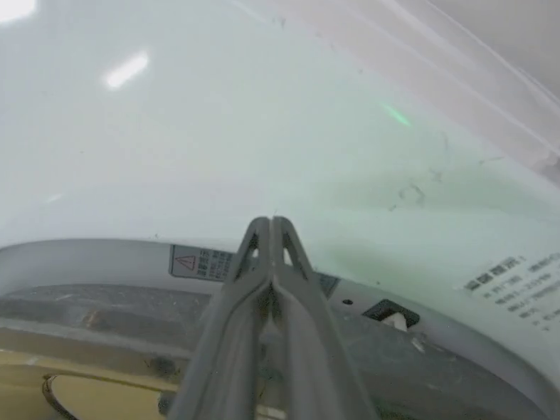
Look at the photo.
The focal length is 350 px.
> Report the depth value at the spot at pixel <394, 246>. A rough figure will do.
5in.
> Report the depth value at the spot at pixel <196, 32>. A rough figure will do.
3in.
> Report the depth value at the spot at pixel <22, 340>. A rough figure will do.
5in.
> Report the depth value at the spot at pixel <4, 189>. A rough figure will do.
5in.
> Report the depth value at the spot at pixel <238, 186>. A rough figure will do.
4in.
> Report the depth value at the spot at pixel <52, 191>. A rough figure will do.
5in.
